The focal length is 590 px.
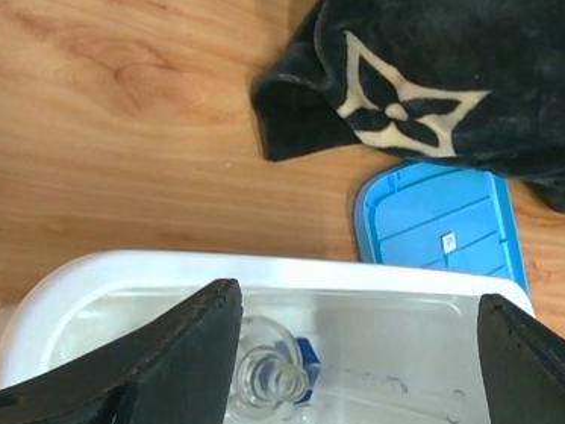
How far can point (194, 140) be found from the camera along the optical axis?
449 millimetres

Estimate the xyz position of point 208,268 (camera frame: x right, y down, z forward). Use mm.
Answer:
(-29, 23, 244)

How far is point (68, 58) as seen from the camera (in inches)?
15.79

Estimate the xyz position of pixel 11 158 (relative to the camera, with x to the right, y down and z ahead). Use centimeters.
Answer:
(-16.0, -3.2, 37.5)

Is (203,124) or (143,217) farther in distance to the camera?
(203,124)

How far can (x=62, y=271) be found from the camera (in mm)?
213

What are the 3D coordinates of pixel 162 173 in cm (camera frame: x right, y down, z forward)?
(-8.3, -2.7, 43.2)

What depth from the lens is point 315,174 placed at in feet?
1.693

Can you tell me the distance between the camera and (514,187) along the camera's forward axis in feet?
2.315

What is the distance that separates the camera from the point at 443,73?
44.1 centimetres

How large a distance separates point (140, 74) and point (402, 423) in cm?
32.6

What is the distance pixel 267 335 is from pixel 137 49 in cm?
21.8

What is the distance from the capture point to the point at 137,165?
0.421 meters

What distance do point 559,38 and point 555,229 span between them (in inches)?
17.21

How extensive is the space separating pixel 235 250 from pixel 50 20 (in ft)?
0.650

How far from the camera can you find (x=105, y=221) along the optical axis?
0.405m

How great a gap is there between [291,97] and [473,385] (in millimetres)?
264

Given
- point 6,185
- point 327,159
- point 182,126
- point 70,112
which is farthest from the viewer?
point 327,159

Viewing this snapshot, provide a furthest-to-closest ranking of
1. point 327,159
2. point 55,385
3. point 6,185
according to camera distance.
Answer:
point 327,159
point 6,185
point 55,385

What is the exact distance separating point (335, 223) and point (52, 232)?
0.771 feet

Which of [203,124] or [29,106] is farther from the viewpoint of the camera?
[203,124]

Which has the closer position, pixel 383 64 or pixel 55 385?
pixel 55 385

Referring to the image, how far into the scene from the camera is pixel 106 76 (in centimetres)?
41.4
